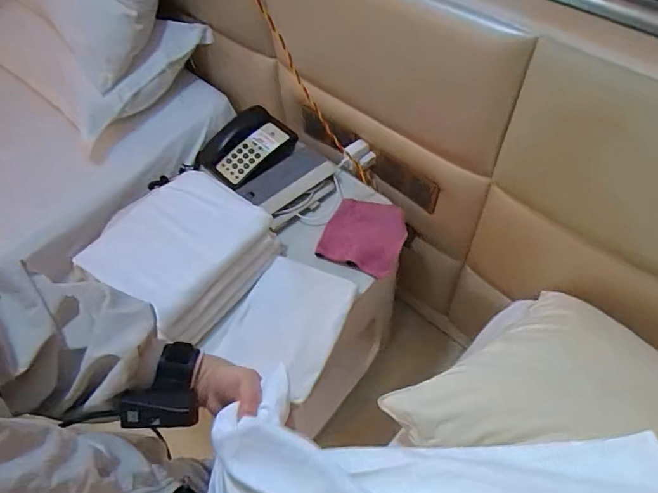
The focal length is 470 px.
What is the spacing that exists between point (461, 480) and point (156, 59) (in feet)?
3.875

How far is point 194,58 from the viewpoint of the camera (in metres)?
1.346

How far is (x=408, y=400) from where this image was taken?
0.741 metres

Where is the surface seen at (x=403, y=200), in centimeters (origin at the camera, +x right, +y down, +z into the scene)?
(18.5, -11.4, 116.4)

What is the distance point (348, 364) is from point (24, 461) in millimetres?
1080

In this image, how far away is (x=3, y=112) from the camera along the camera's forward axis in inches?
55.21

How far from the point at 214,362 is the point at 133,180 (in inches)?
40.76

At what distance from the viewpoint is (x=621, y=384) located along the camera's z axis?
2.215ft

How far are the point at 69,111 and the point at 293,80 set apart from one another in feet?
2.228

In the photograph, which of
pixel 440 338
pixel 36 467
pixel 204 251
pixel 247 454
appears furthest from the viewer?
pixel 440 338

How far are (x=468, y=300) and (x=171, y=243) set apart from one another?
0.758 metres

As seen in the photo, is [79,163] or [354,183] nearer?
[354,183]

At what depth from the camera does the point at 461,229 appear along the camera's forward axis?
1.114 meters

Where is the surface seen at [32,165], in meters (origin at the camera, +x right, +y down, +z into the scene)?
(-0.899, -0.245, 1.419)

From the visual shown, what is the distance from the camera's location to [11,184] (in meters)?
1.425

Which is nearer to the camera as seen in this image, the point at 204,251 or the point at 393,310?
the point at 204,251

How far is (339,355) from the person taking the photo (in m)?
1.285

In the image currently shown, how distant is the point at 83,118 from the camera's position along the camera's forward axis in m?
1.307

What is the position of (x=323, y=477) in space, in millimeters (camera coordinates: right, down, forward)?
(-4, 179, 363)

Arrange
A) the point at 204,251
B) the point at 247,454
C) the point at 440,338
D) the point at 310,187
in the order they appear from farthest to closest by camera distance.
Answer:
the point at 440,338
the point at 310,187
the point at 204,251
the point at 247,454

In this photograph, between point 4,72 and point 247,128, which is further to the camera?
point 4,72

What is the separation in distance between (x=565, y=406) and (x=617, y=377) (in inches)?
3.53

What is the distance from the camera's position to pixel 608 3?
0.562m
